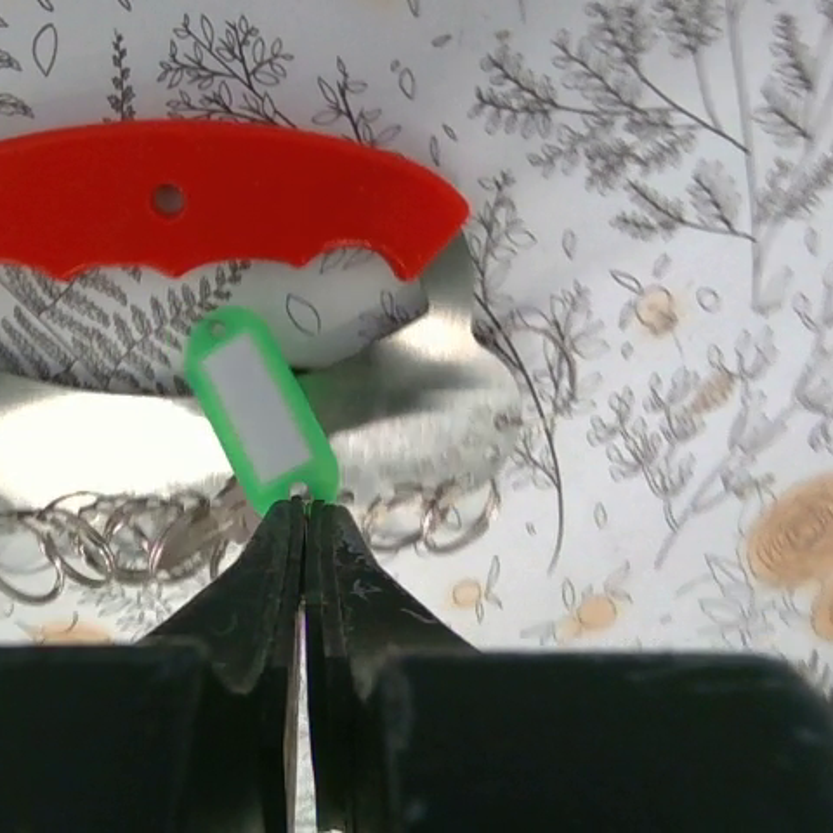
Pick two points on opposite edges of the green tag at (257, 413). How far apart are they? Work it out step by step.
Actual size: about 2.0 cm
Endpoints: (216, 434), (301, 391)
Apparent size = sqrt((301 - 216)^2 + (434 - 391)^2) = 95 px
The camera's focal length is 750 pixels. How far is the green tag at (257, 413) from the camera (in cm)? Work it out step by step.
Depth = focal length * actual size / apparent size = 750 * 2.0 / 95 = 15.8 cm
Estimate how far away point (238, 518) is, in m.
0.18
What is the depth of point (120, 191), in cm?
13.9
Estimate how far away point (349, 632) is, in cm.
8.2
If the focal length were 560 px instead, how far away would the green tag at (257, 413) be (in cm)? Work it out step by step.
Depth = focal length * actual size / apparent size = 560 * 2.0 / 95 = 11.8 cm
